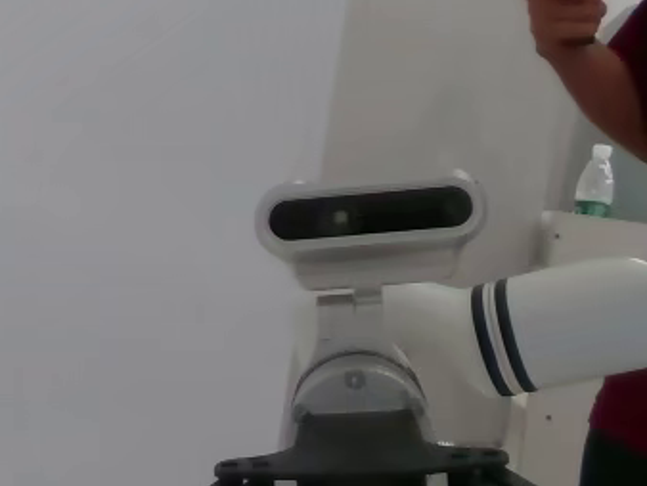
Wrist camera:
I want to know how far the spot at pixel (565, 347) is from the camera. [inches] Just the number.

25.4

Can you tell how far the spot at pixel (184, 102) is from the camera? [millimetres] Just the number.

922

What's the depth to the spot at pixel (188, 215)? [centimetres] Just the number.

92.2

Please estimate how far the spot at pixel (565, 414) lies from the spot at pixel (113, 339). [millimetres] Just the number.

1110

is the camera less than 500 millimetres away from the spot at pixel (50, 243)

no

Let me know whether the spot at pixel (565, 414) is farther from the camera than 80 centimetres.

yes

